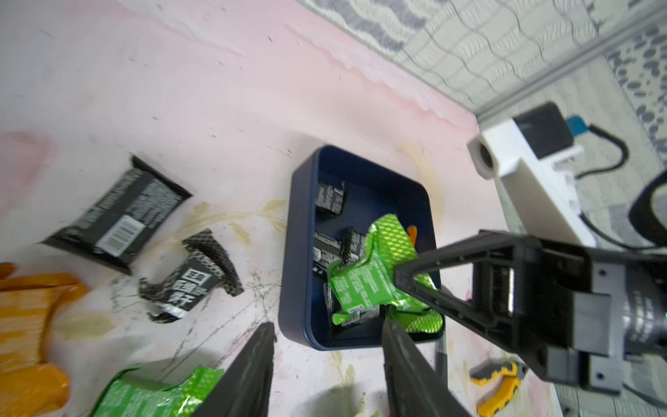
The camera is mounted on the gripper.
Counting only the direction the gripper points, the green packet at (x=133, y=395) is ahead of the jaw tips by 2 cm.
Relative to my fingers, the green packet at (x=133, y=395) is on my left.
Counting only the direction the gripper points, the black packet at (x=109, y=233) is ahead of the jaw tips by 8 cm.
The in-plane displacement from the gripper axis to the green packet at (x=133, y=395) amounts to 13 cm to the left and 8 cm down.
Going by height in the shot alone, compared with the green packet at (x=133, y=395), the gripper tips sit higher.
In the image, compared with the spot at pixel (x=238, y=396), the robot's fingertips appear higher.
